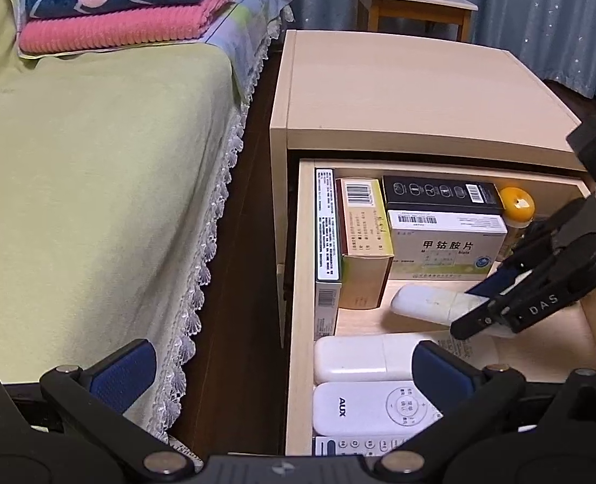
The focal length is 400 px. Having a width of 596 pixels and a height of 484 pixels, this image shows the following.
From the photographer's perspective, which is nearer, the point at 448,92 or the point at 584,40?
the point at 448,92

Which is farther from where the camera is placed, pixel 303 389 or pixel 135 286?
pixel 135 286

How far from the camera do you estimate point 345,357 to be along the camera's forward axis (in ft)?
0.992

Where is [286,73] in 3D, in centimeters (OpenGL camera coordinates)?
(-1.3, 21.3, -48.4)

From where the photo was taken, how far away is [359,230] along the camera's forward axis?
329 millimetres

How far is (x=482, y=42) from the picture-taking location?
167.9cm

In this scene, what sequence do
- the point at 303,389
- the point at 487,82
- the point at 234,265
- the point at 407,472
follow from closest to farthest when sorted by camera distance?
the point at 407,472 < the point at 303,389 < the point at 487,82 < the point at 234,265

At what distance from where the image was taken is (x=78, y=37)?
2.500 ft

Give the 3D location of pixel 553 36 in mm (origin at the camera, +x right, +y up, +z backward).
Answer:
(1311, 1072, -1589)

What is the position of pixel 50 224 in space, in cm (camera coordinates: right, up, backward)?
(-26.6, 2.2, -38.0)

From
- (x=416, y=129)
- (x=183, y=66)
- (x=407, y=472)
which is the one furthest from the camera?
(x=183, y=66)

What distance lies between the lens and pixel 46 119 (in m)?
0.542

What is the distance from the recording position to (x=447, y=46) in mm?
607

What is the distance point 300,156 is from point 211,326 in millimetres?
490

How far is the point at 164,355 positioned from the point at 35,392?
0.441m

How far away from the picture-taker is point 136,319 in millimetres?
415

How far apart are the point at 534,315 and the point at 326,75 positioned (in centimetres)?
36.8

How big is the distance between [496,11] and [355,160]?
1.812m

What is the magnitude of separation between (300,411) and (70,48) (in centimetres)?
96.1

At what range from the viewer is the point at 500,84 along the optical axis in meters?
0.489

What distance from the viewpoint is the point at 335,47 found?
0.569m

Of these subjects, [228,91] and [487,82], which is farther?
[228,91]

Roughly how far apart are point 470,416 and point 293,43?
2.015ft
